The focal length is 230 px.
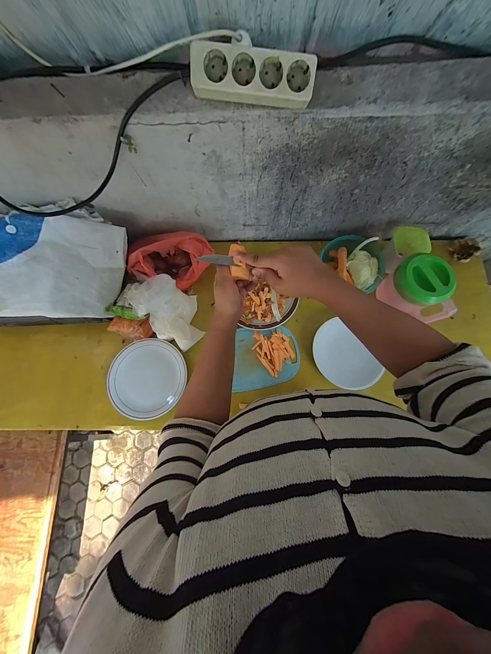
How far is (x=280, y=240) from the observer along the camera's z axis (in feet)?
2.592

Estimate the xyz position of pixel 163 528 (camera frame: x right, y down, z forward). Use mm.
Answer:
(-72, 178, 203)

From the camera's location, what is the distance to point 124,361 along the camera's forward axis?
661 millimetres

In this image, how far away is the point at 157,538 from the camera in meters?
0.196

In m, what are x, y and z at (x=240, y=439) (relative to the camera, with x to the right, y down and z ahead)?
(-0.006, 0.128, 0.261)

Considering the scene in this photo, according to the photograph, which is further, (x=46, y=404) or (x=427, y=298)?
(x=46, y=404)

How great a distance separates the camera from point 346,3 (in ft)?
1.173

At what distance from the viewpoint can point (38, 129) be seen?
1.459 ft

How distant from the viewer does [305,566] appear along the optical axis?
0.159 m

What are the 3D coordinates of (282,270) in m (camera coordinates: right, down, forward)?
(0.058, -0.090, 0.364)

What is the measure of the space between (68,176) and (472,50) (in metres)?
0.863

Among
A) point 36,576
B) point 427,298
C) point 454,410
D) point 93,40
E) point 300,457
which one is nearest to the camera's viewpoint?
point 300,457

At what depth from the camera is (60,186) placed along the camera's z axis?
0.573 meters

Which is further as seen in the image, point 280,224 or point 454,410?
point 280,224

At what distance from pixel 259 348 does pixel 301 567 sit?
53.6 centimetres

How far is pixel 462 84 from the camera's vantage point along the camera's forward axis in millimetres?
401

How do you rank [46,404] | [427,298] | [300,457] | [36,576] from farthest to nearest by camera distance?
[36,576]
[46,404]
[427,298]
[300,457]

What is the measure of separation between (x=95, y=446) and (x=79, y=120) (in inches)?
59.45

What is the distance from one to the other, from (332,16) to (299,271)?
1.408ft

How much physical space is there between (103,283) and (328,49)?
713 mm

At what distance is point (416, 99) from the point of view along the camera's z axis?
41.3cm

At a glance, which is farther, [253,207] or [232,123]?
[253,207]

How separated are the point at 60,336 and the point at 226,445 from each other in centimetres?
72.6
